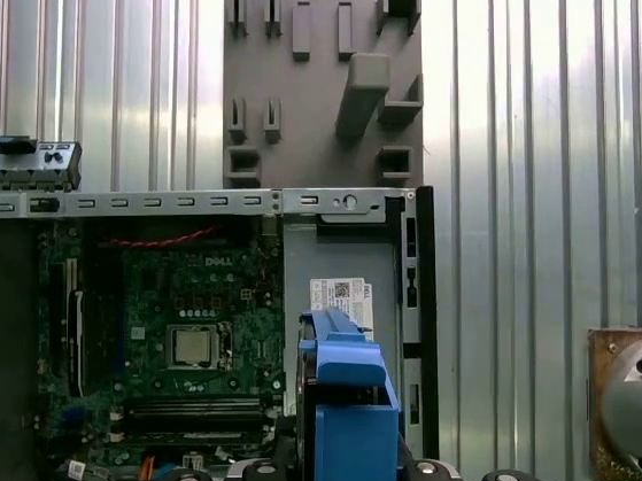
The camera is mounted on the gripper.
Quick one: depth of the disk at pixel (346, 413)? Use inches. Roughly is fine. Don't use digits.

four inches

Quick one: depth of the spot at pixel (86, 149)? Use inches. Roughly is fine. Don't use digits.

nineteen inches

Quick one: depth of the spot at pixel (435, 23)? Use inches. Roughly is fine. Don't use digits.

nineteen inches

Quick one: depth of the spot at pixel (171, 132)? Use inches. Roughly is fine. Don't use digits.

nineteen inches

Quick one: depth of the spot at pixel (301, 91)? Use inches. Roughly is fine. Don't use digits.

nineteen inches

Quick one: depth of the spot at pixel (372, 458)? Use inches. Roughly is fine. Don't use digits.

four inches

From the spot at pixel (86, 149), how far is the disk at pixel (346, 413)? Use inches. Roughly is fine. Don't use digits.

eighteen inches

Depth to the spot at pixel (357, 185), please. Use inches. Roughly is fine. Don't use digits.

nineteen inches

